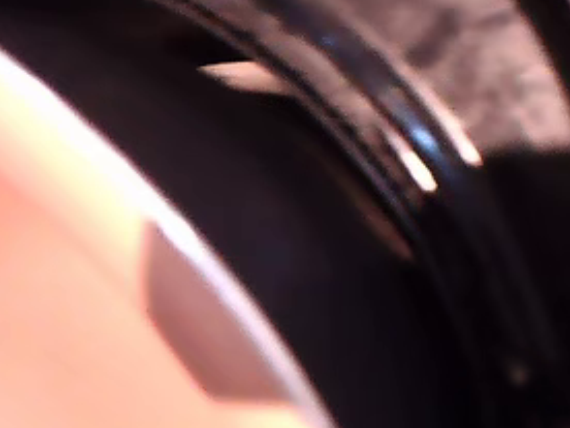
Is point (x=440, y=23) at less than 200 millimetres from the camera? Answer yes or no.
Yes.
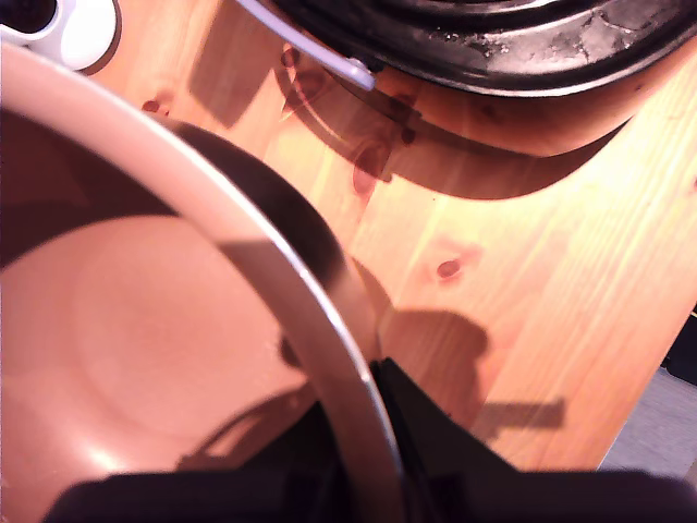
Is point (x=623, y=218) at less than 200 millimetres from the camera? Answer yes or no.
No.
